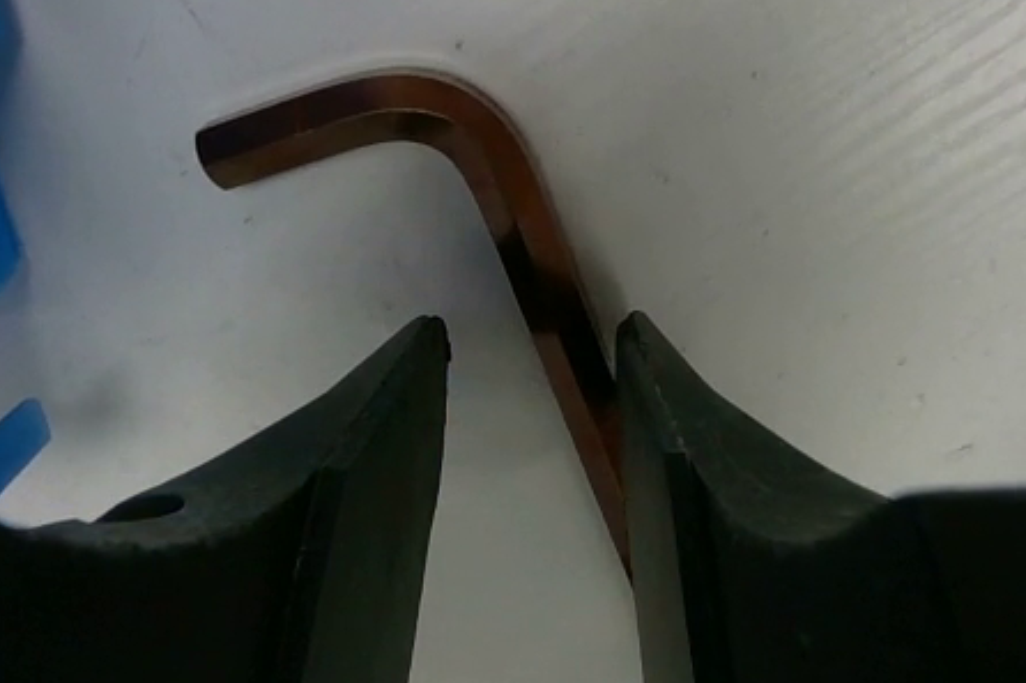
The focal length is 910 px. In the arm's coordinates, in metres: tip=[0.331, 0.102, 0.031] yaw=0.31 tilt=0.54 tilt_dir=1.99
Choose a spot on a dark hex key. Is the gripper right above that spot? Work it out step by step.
Dark hex key: pixel (511, 210)
Going straight down, the gripper lands at: (531, 324)
Gap right in the image: about -0.003 m
Gap up in the image: about 0.020 m
Image right, in the arm's axes = (cos(yaw), sin(yaw)) = (cos(0.31), sin(0.31)) = (0.952, 0.305)
Image up, in the arm's axes = (-sin(yaw), cos(yaw)) = (-0.305, 0.952)
Move = gap right * image right + gap up * image up = -0.003 * (0.952, 0.305) + 0.020 * (-0.305, 0.952) = (-0.009, 0.018) m
New position = tip + move = (0.331, 0.102) + (-0.009, 0.018) = (0.322, 0.120) m
Length of the move = sqrt((-0.009)^2 + 0.018^2) = 0.02012 m
Lined up (within 0.02 m)? 0.02012 >= 0.02, so no
